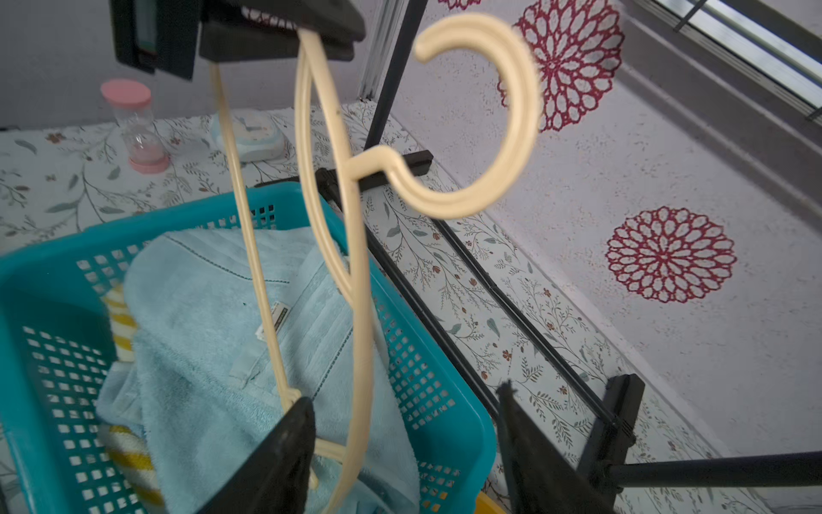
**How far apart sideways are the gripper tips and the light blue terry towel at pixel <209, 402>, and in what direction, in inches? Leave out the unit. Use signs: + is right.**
-6.3

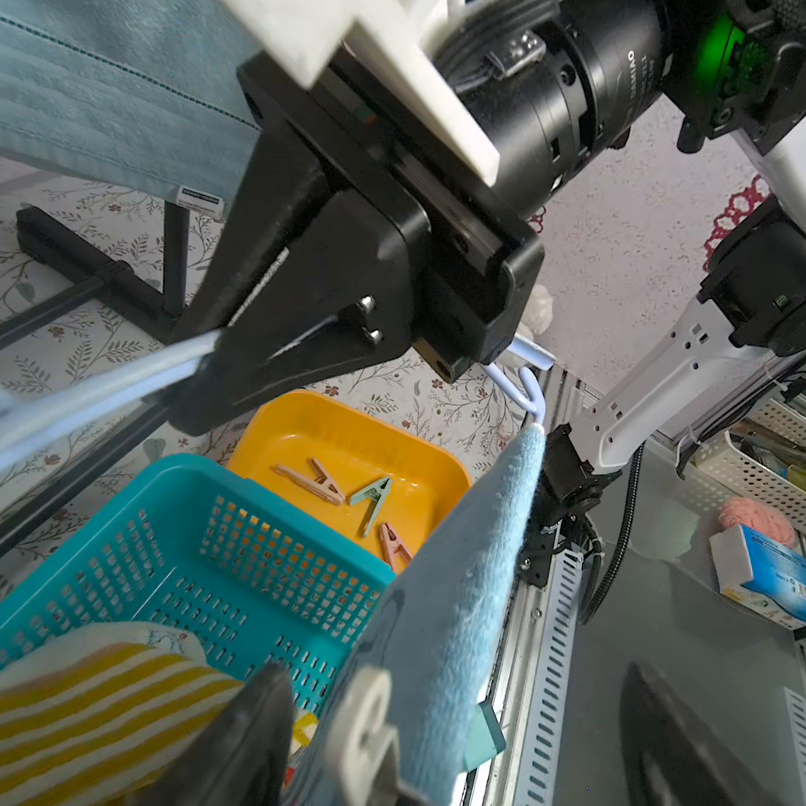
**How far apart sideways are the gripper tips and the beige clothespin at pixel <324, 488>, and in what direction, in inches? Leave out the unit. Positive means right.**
-5.9

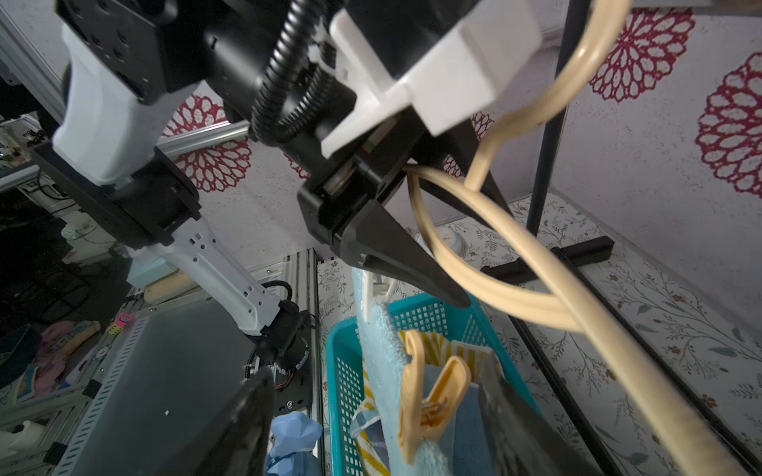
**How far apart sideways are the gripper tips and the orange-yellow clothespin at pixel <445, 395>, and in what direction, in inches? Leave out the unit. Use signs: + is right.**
+1.2

